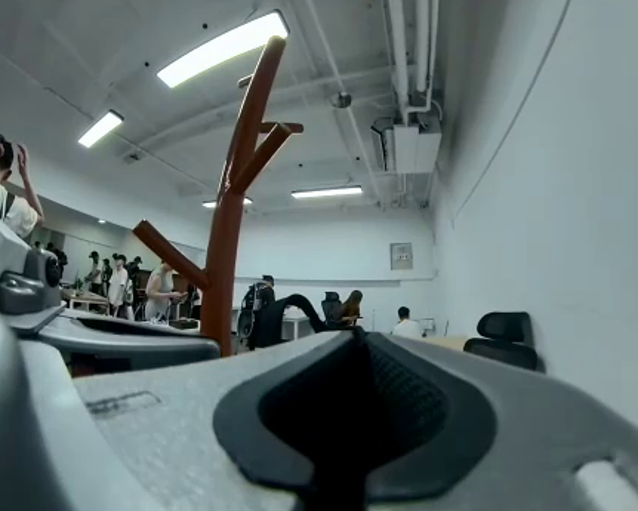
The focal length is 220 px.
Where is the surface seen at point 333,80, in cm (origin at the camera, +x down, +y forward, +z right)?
(-184.5, 195.9, 8.5)

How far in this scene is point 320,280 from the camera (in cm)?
499.2

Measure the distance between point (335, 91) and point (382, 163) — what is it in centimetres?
114.5

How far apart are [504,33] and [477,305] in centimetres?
211.4

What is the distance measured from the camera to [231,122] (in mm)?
2727

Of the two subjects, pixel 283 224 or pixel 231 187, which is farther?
pixel 283 224

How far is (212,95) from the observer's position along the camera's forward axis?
2.434 meters

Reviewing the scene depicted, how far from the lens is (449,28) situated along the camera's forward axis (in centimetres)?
117.5

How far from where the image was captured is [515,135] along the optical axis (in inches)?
31.68

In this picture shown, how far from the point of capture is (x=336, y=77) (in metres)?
1.561

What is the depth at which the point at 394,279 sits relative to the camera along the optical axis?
4.514 metres

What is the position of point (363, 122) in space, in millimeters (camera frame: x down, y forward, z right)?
(-1792, 2641, 549)

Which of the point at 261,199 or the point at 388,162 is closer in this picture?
the point at 388,162

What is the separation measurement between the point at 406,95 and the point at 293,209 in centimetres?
414.6

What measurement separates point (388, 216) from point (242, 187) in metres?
4.790

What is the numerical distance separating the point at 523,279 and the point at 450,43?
2.188 meters

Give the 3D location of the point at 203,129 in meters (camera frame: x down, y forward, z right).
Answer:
(-1.757, 2.896, -1.769)

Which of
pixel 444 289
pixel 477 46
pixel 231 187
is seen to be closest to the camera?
pixel 231 187

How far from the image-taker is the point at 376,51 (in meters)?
1.701

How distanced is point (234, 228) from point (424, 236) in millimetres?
4775

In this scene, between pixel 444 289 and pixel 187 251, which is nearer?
pixel 444 289

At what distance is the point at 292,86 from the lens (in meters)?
2.164

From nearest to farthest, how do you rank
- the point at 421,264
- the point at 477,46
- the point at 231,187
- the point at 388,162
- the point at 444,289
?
the point at 231,187 → the point at 477,46 → the point at 388,162 → the point at 444,289 → the point at 421,264
